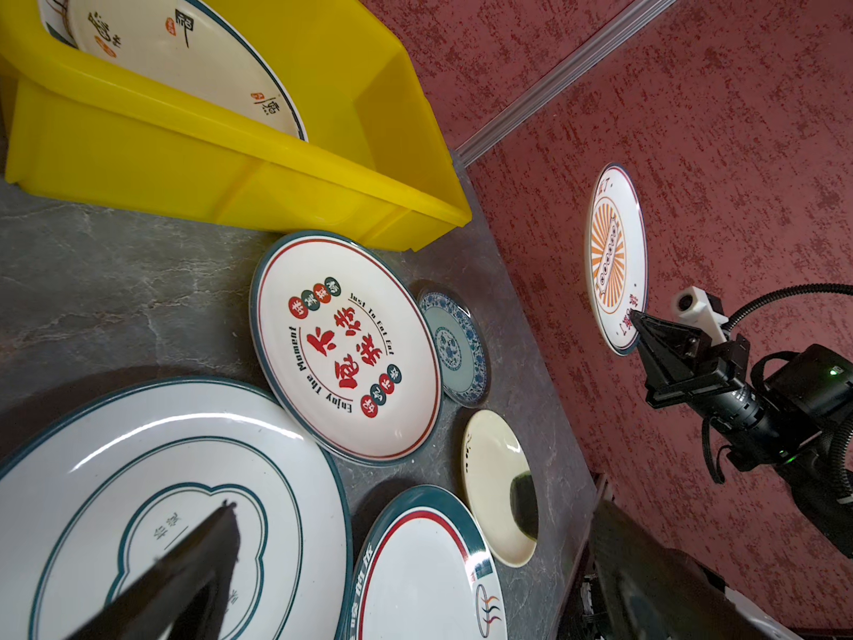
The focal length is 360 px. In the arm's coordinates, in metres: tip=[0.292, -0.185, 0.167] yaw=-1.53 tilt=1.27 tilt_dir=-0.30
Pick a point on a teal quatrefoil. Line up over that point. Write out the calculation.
Teal quatrefoil: pixel (144, 525)
Spot straight below the gripper: (176, 572)
Offset right in the picture ~ -0.022 m
Offset up in the picture ~ 0.016 m
Picture right, in the arm's axes = (cos(yaw), sin(yaw)) = (cos(-1.53), sin(-1.53)) = (0.041, -0.999)
Picture up, in the arm's axes = (-sin(yaw), cos(yaw)) = (0.999, 0.041)
Move = offset right * picture right + offset up * picture up = -0.022 * (0.041, -0.999) + 0.016 * (0.999, 0.041) = (0.015, 0.023) m
New position = tip + move = (0.292, -0.185) + (0.015, 0.023) = (0.307, -0.162) m
Distance to move = sqrt(0.015**2 + 0.023**2) = 0.027 m
Lined up to begin with (within 0.02 m)? 0.027 >= 0.02, so no
